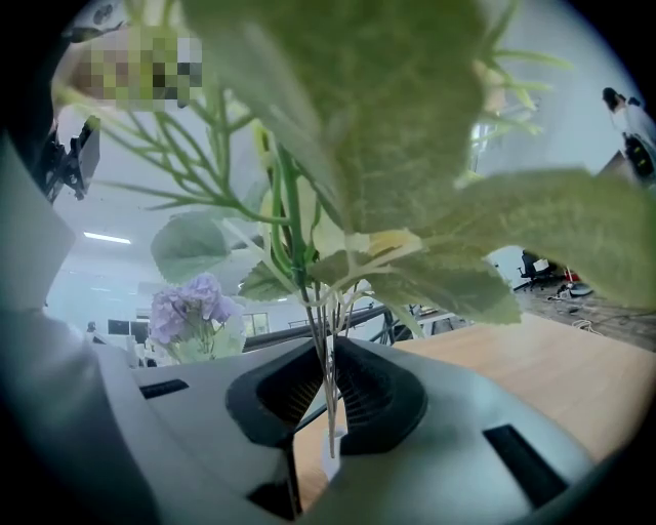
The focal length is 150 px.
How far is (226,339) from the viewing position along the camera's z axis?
0.522 ft

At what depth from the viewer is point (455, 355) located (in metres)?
0.443

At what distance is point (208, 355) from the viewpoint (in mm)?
146

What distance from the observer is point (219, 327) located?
166 mm

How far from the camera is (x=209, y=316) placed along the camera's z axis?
0.162m

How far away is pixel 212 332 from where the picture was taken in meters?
0.159

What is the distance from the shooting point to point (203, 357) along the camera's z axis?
0.470 ft
